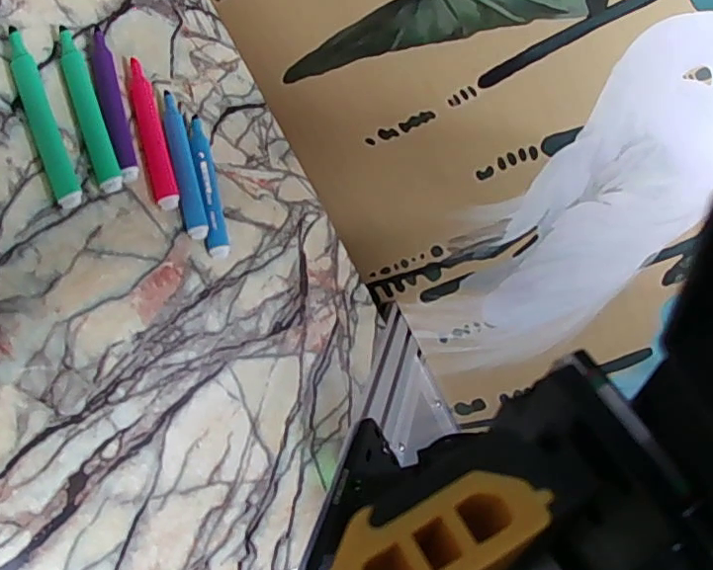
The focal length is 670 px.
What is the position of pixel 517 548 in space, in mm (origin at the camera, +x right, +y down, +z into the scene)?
(34, 54, 126)

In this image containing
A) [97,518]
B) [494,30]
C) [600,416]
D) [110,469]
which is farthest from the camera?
[494,30]

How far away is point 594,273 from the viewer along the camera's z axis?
2.402 ft

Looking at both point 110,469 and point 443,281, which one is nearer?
point 110,469

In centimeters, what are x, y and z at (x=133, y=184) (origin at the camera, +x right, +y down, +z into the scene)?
(-14.7, -6.7, 41.6)

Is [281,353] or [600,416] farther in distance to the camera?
[281,353]

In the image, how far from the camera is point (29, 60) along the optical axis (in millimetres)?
336

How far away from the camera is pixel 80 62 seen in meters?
0.380

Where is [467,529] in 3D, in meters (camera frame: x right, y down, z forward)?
(0.024, 0.053, 0.136)

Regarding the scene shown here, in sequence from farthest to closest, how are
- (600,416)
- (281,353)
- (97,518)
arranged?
(281,353) → (97,518) → (600,416)

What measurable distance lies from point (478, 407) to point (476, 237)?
0.767 feet

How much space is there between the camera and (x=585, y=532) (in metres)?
0.146

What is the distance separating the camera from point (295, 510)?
0.454 m

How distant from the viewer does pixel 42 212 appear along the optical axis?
33.3 cm

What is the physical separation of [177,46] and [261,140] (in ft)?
0.412

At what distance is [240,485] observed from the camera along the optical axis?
0.410 metres

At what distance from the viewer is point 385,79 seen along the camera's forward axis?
2.241 ft

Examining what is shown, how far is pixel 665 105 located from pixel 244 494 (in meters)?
0.569

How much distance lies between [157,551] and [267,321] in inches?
8.89

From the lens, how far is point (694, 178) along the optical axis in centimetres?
66.0

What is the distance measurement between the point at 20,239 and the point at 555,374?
10.98 inches

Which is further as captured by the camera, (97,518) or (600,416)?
(97,518)

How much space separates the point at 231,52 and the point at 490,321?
16.78 inches
